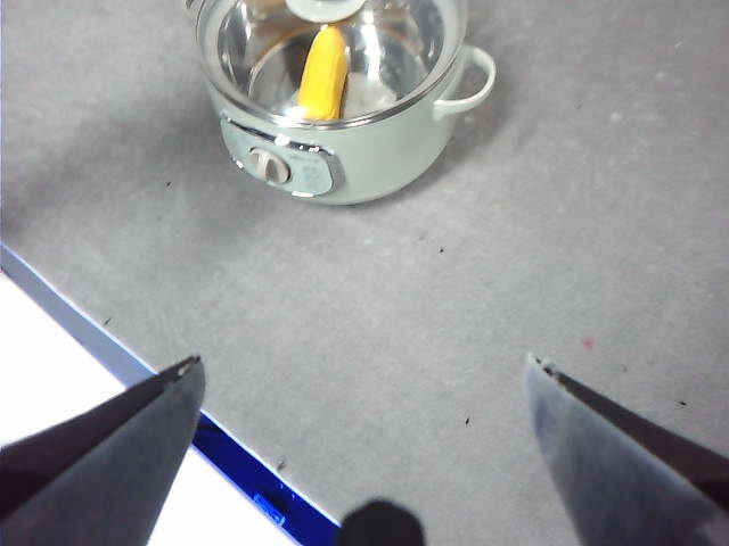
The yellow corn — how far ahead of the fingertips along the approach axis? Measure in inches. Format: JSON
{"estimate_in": 17}
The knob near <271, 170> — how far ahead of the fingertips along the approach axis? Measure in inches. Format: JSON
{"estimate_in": 14}
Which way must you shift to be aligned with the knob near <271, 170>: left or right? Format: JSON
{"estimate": "left"}
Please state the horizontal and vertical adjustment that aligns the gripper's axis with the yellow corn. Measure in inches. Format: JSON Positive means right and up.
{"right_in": -2, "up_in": 3}
